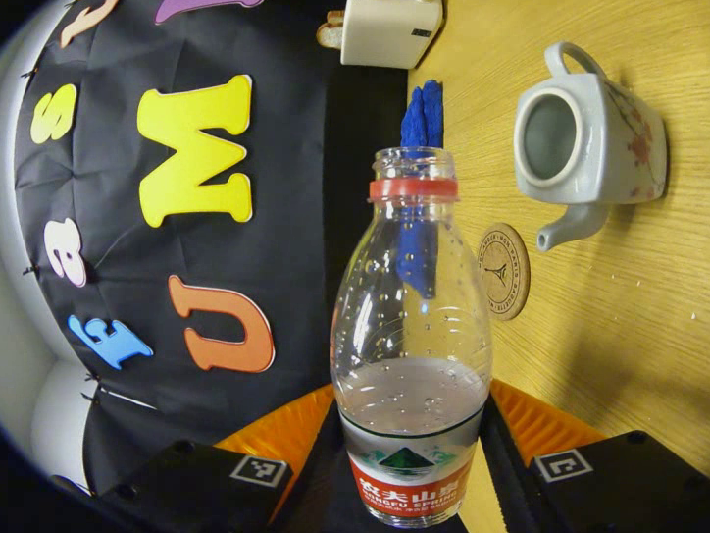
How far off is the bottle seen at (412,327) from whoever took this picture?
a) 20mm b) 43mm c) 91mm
c
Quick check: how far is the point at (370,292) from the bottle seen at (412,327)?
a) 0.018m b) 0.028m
a
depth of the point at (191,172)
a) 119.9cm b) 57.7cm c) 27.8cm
b
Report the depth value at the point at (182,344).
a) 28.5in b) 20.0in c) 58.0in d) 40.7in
a
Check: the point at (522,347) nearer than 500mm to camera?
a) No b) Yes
b
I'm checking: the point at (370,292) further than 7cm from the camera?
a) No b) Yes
b
